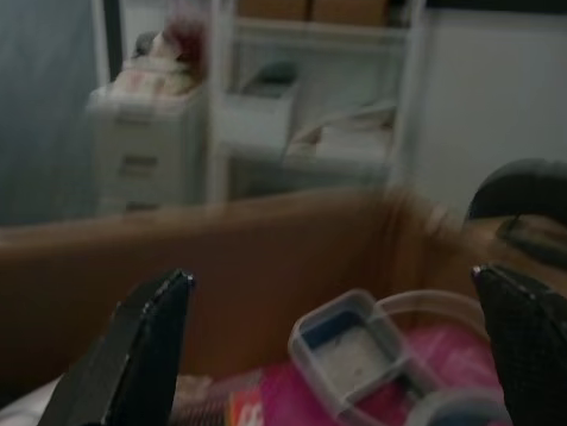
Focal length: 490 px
- the surface at [448, 403] further than 5 inches from cam
- Yes.
- I need the actual distance from the holder at pixel [356, 344] to the surface at [181, 292], not the on-screen one. (Use 'None' if it's out of view.)
- 7.4 inches.
- I'm wondering how far the surface at [351, 359] is from the surface at [391, 337].
- 1.0 inches.
